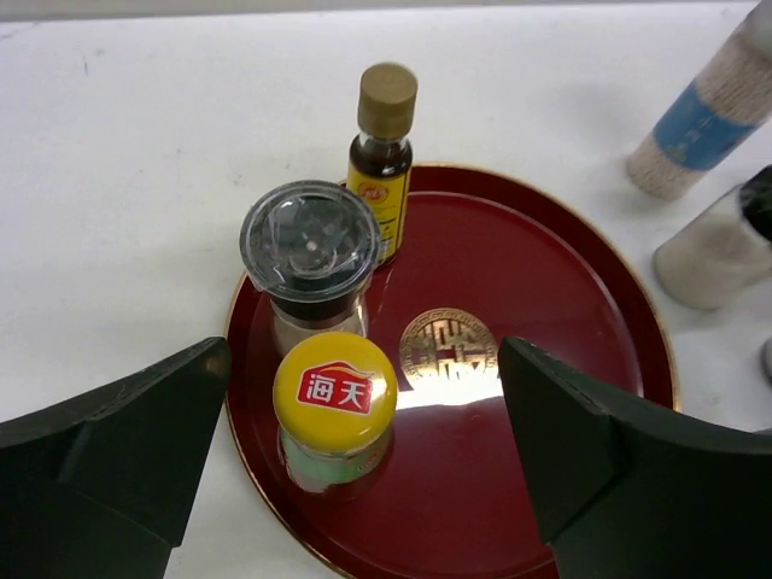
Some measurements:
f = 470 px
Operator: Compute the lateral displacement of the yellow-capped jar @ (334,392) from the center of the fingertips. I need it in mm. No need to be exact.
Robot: 6 to the left
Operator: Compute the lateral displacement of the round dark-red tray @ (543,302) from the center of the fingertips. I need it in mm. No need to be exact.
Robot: 131 to the right
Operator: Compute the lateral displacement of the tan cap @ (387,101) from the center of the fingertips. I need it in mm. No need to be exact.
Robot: 10 to the right
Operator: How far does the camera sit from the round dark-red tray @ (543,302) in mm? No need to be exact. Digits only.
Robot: 355
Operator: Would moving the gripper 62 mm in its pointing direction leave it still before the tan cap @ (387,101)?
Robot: Yes
